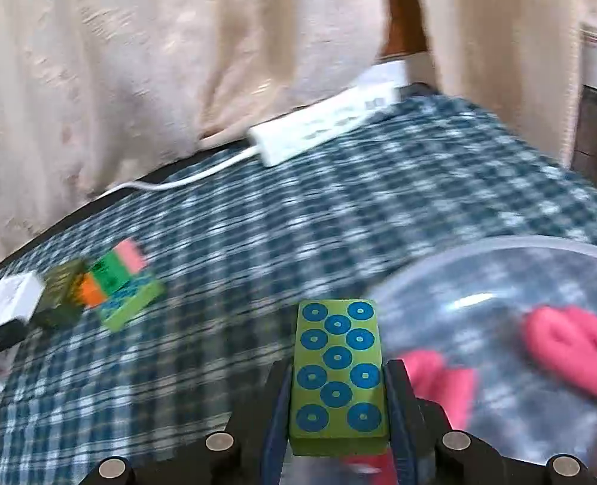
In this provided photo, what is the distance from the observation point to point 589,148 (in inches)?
17.27

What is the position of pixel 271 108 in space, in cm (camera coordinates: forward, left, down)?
(39.5, 3.2, -15.0)

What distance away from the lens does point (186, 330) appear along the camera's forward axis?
0.256 m

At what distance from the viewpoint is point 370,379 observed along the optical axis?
10.8cm

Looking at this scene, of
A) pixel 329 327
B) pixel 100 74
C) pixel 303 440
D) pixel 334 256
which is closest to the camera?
pixel 303 440

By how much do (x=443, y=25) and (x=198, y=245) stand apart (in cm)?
42.7

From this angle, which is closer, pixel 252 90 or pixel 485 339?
pixel 485 339

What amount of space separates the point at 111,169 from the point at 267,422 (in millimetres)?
517

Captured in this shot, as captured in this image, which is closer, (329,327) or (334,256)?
(329,327)

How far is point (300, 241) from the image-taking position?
0.293 metres

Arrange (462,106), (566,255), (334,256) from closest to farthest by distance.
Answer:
(566,255) → (334,256) → (462,106)

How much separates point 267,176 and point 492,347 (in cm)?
29.4

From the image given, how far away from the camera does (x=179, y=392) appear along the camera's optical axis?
0.709ft

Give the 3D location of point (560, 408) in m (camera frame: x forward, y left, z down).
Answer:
(0.135, -0.129, 0.081)

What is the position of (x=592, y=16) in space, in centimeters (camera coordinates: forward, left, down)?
(34.3, -42.3, -36.3)

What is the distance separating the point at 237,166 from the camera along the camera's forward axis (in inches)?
17.36

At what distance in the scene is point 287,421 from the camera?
0.318 feet

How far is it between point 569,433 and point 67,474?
312mm

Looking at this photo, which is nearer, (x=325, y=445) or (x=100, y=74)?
(x=325, y=445)

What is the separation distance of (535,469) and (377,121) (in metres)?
0.424

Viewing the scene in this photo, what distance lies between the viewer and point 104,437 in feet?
0.663

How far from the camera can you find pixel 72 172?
477mm

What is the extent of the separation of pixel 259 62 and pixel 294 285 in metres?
0.330
